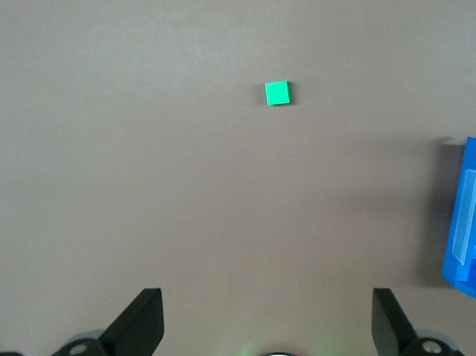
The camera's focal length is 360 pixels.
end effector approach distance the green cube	0.409 m
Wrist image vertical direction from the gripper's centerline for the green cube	up
